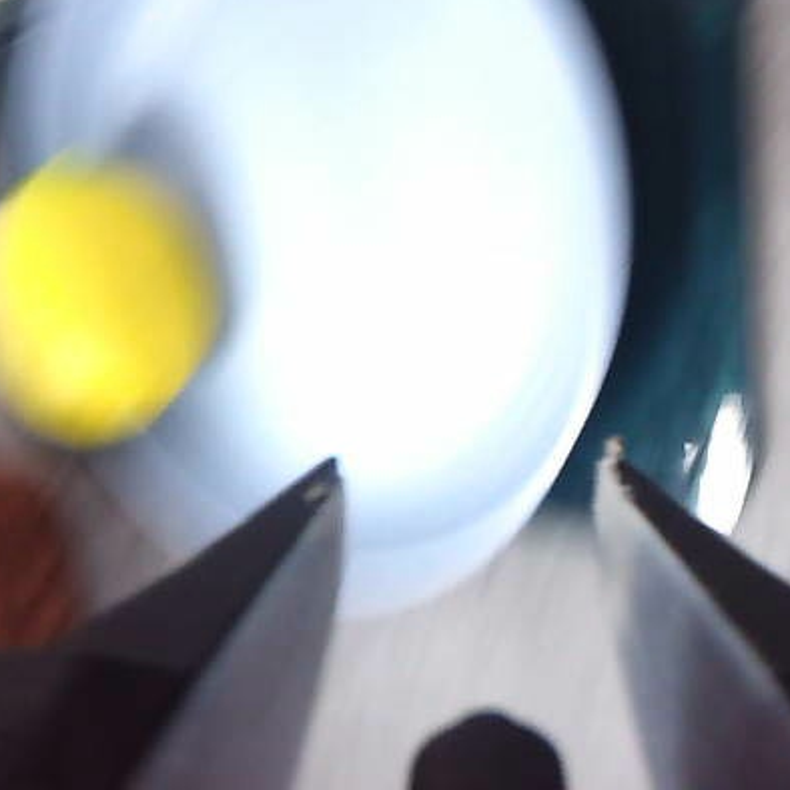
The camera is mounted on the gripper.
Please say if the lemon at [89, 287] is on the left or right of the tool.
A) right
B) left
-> B)
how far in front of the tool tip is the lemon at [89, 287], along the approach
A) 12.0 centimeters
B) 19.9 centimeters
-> A)
